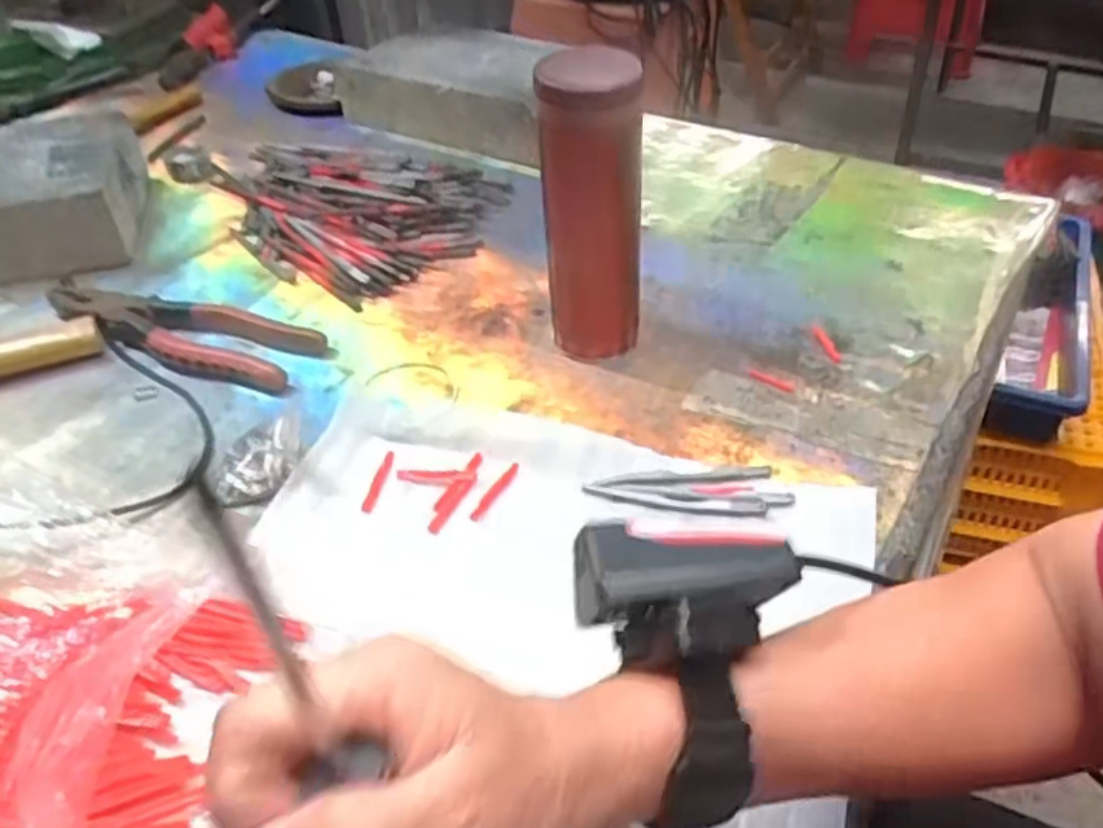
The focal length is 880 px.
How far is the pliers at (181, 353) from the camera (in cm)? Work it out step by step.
Edge pixels: (48, 291), (329, 355)
Actual span across the line of sight ≈ 19.5 cm
Apparent span = √((329 - 48)² + (355 - 291)²) = 288 px
Distance = focal length · actual span / apparent span = 880 · 19.5 / 288 = 59.6 cm
